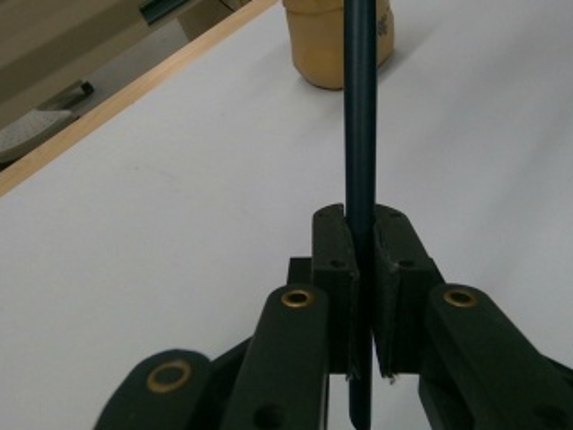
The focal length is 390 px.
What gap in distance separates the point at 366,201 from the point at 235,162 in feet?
0.694

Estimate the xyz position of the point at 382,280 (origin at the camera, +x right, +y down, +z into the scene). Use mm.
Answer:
(20, 13, 79)

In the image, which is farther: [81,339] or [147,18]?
[147,18]

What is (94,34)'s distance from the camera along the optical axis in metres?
1.278

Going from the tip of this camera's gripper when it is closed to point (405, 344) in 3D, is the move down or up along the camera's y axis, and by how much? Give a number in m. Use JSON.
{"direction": "down", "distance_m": 0.018}

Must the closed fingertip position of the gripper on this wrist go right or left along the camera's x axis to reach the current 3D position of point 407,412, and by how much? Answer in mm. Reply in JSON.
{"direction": "right", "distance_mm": 28}

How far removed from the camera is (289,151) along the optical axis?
0.273 meters

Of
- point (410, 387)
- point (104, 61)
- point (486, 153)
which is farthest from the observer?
point (104, 61)

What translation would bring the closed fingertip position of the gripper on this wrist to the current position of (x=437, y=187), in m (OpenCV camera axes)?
(0.067, -0.023, 0.100)

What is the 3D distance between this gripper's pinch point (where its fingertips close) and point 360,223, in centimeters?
2.8

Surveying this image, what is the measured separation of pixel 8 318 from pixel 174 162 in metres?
0.146

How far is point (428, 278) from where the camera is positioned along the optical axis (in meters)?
0.072

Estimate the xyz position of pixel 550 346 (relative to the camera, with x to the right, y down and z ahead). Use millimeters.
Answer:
(105, 52, 145)

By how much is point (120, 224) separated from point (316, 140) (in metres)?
0.148

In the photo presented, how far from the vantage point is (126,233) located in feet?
0.892

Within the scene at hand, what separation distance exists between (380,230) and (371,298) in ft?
0.050

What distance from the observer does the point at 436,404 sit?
66 mm

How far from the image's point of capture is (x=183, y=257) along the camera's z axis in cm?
24.0

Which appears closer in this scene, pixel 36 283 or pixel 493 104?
pixel 493 104

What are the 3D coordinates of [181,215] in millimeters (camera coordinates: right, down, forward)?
(-69, 1, 265)

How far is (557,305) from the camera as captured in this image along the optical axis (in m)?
0.154

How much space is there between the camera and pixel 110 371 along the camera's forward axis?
0.205 metres

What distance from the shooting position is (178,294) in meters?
0.223

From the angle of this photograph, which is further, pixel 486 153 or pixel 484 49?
pixel 484 49

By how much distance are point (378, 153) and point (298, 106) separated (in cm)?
9.0

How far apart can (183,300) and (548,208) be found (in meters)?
0.197

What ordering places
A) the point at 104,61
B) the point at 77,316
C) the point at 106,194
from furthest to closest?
the point at 104,61 → the point at 106,194 → the point at 77,316
